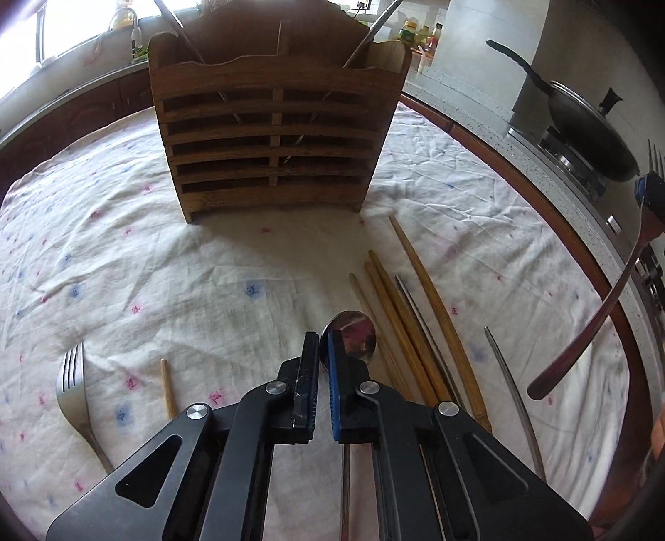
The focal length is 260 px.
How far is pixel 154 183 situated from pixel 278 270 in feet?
0.512

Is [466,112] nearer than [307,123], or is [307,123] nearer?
[307,123]

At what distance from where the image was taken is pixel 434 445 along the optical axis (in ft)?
0.191

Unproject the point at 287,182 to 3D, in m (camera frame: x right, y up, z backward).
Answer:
(-0.023, 0.064, -0.171)

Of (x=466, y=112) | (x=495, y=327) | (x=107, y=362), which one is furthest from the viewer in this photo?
(x=466, y=112)

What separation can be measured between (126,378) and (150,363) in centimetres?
1.9

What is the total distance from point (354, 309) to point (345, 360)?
59mm

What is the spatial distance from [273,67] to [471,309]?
202 millimetres

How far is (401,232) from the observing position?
0.196 metres

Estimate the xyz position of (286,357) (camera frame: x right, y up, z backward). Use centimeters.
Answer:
(-1.7, -4.4, -12.9)

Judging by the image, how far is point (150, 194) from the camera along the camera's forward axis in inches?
7.28

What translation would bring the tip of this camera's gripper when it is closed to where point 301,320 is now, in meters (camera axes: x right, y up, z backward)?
(-0.010, 0.008, -0.012)

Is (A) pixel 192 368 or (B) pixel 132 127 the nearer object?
(A) pixel 192 368

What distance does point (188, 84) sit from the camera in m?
0.094

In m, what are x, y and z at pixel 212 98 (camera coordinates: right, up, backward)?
(-0.058, 0.095, -0.106)

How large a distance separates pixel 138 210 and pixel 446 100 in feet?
1.838

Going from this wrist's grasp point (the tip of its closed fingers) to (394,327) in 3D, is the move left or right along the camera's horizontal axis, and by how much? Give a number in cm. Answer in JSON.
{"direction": "right", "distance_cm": 4.5}

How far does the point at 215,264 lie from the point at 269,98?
0.106 meters

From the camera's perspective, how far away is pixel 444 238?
0.203 metres

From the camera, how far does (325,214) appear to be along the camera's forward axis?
0.196 m

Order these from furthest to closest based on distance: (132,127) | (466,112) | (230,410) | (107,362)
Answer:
(466,112) > (132,127) > (107,362) > (230,410)

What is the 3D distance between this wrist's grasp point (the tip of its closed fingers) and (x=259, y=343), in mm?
32

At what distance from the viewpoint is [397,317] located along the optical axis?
0.150 metres

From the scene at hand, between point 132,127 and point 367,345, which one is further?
point 132,127

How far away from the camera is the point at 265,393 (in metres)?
0.076

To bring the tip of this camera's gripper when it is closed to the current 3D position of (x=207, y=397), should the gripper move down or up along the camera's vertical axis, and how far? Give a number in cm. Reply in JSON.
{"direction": "down", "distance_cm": 2.7}

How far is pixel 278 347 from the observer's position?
13.1 cm
